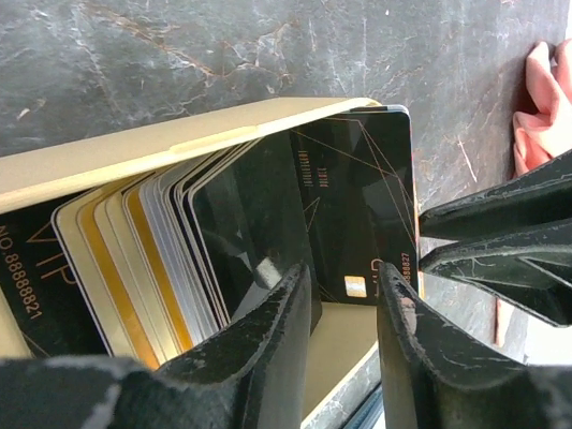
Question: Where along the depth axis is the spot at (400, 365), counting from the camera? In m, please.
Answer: The depth is 0.087 m.

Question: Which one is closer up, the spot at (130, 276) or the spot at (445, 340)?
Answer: The spot at (445, 340), by the look of it.

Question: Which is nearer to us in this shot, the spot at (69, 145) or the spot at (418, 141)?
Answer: The nearer one is the spot at (69, 145).

